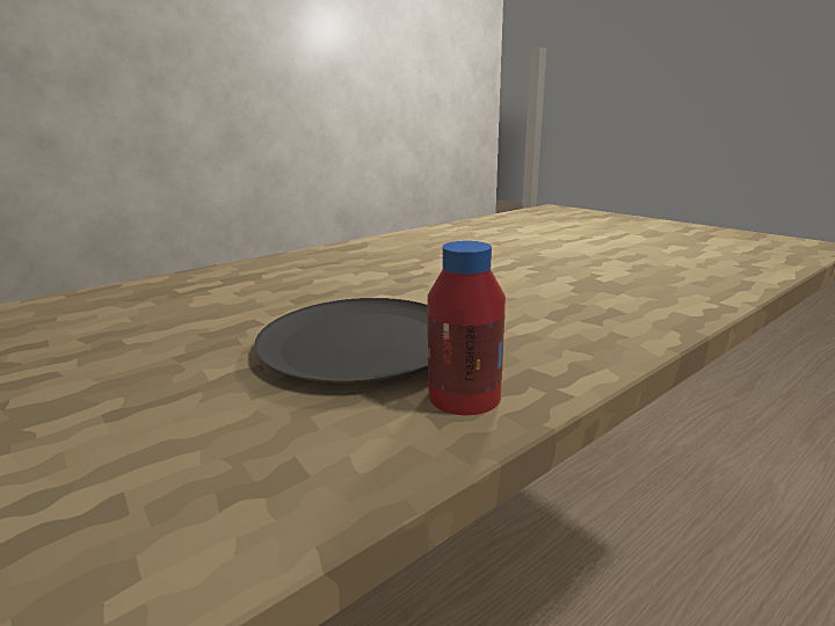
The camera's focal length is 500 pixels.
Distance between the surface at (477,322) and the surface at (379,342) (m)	0.141
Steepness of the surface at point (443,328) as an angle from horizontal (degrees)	90
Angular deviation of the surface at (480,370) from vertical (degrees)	0
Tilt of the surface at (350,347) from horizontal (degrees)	0
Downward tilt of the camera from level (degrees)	21
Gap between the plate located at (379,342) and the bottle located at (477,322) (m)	0.008
